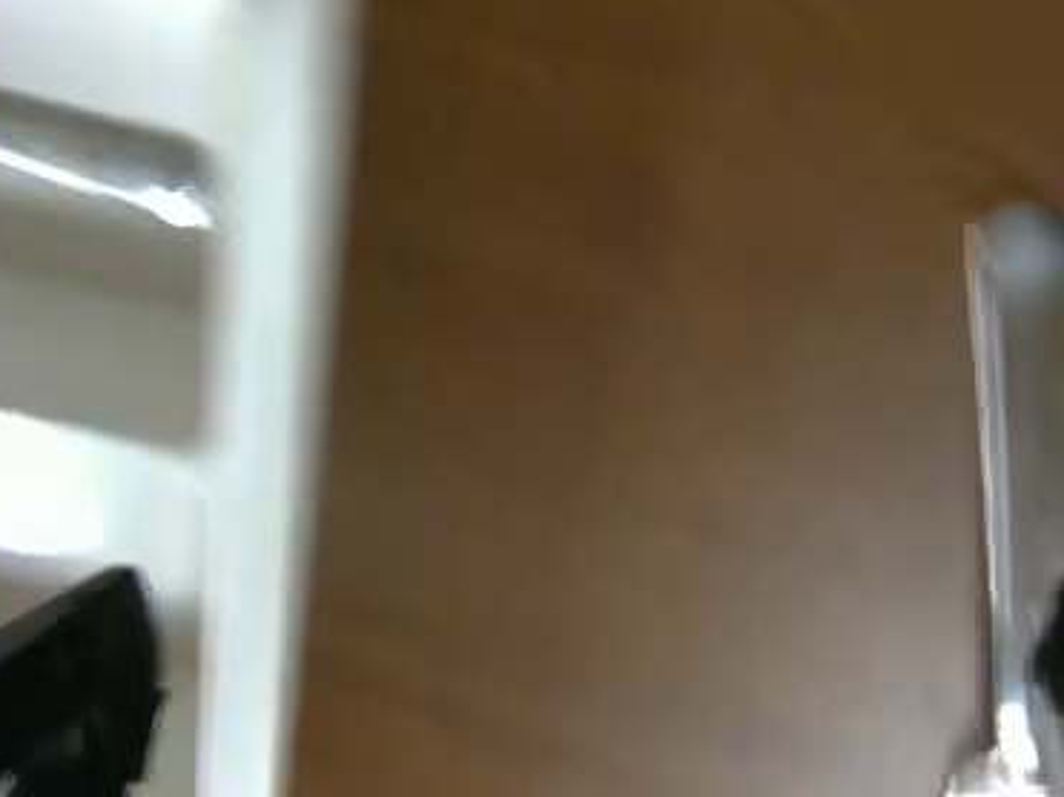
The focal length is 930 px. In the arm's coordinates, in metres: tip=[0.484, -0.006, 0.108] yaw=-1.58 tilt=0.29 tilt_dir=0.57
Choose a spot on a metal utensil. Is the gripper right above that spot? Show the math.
Metal utensil: pixel (1025, 268)
Where the gripper would land: (685, 339)
Gap right in the image ≈ 0.069 m
Gap up in the image ≈ 0.019 m
Image right, in the arm's axes = (cos(yaw), sin(yaw)) = (cos(-1.58), sin(-1.58)) = (-0.009, -1.000)
Image up, in the arm's axes = (-sin(yaw), cos(yaw)) = (1.000, -0.009)
Move = gap right · image right + gap up · image up = 0.069 · (-0.009, -1.000) + 0.019 · (1.000, -0.009) = (0.018, -0.069) m
Goal = tip + move = (0.484, -0.006) + (0.018, -0.069) = (0.502, -0.075) m
Length of the move = √(0.018² + (-0.069)²) = 0.071 m
Lined up (within 0.02 m)? 0.071 ≥ 0.02, so no
